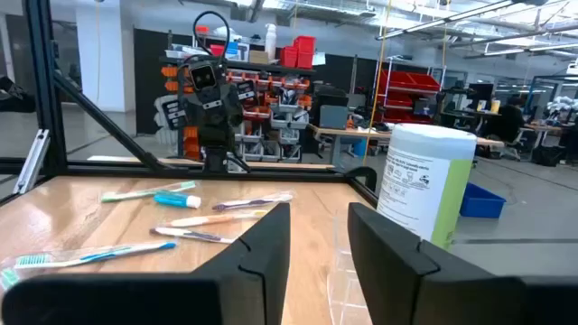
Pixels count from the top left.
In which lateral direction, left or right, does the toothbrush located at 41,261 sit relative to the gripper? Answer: left
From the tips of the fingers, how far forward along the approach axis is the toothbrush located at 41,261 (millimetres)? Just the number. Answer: 204
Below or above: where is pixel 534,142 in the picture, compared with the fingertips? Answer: above
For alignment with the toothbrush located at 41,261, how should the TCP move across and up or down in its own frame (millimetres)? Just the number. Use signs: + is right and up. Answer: (-329, -190)
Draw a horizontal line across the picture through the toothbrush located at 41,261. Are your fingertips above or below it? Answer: above
